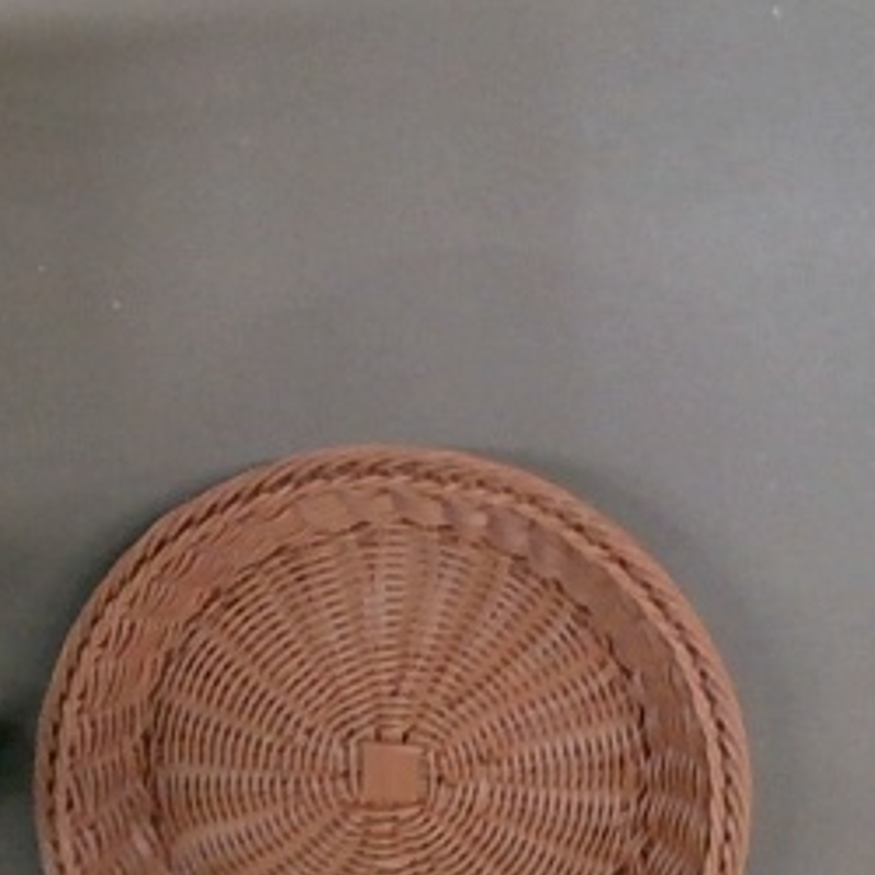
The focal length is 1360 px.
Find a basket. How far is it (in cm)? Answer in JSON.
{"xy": [397, 778], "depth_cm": 59.2}
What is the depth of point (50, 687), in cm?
55.4
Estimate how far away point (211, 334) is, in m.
0.585
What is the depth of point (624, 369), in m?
0.579
